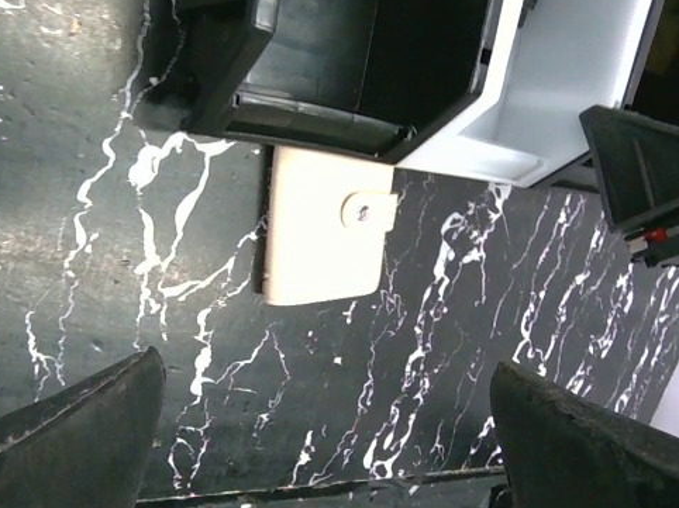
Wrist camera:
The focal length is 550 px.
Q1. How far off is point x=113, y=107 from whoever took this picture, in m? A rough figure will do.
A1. 0.24m.

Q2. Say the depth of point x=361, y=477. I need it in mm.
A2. 414mm.

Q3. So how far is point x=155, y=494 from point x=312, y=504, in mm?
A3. 129mm.

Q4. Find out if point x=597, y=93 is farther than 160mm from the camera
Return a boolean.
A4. True

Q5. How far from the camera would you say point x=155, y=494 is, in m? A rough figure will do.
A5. 0.31m.

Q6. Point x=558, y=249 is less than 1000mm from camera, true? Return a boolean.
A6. True

